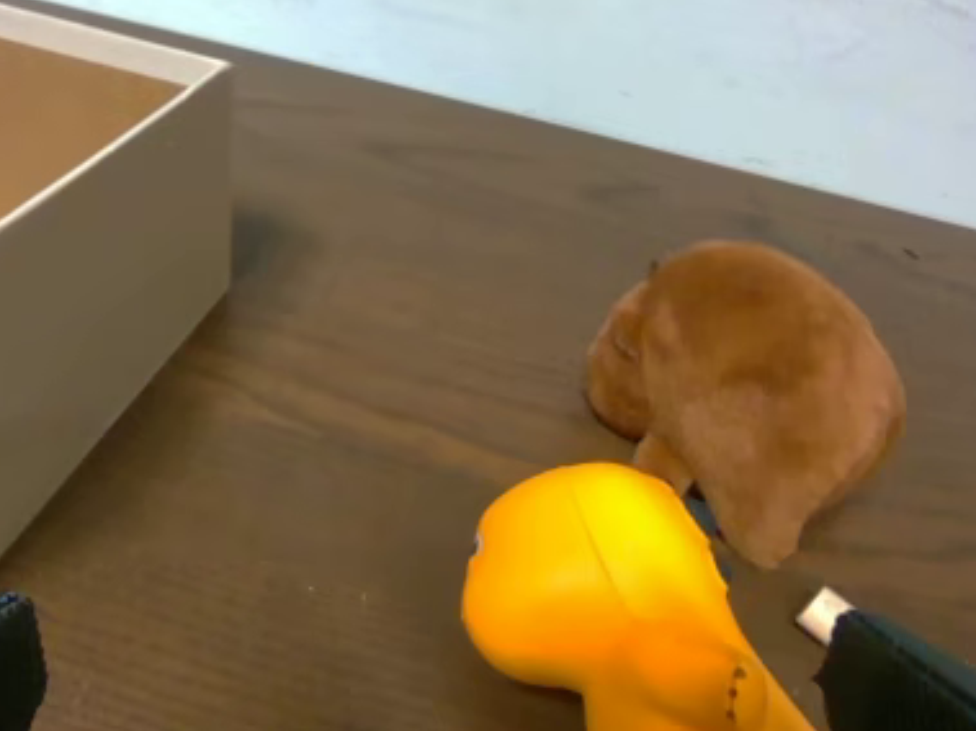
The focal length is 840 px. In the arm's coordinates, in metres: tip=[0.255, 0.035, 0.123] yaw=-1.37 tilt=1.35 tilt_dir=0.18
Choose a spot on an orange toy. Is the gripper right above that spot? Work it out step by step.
Orange toy: pixel (639, 637)
Spot straight below the gripper: below the image
Error right in the image ≈ 0.057 m
Error up in the image ≈ 0.060 m
Image right, in the arm's axes = (cos(yaw), sin(yaw)) = (cos(-1.37), sin(-1.37)) = (0.199, -0.980)
Image up, in the arm's axes = (-sin(yaw), cos(yaw)) = (0.980, 0.199)
Move = error right × image right + error up × image up = 0.057 × (0.199, -0.980) + 0.060 × (0.980, 0.199) = (0.070, -0.044) m
Target = tip + move = (0.255, 0.035) + (0.070, -0.044) = (0.325, -0.009) m
Distance to move = √(0.070² + (-0.044)²) = 0.083 m
Lined up (within 0.02 m)? 0.083 ≥ 0.02, so no
